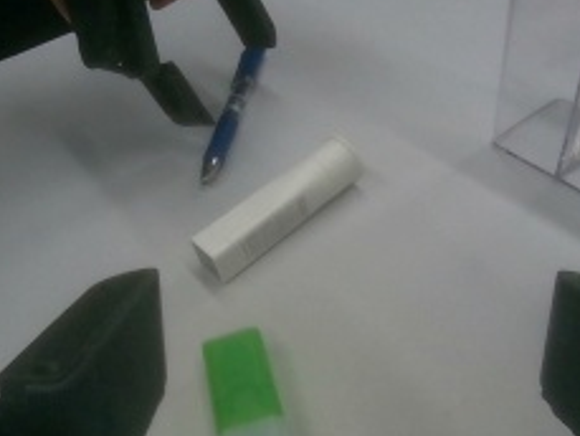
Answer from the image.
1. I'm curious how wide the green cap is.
0.9 inches.
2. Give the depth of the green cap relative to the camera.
7.7 inches.
